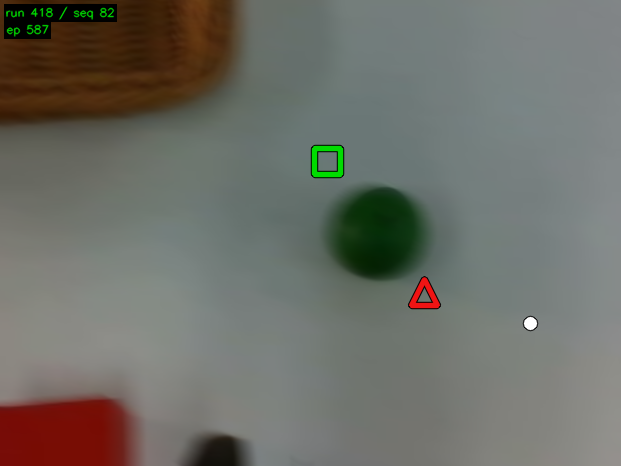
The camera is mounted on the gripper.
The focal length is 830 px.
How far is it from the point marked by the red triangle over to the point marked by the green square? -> 8.5 centimetres
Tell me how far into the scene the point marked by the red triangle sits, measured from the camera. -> 40.6 centimetres
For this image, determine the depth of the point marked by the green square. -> 43.1 centimetres
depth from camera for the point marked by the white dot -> 40.1 centimetres
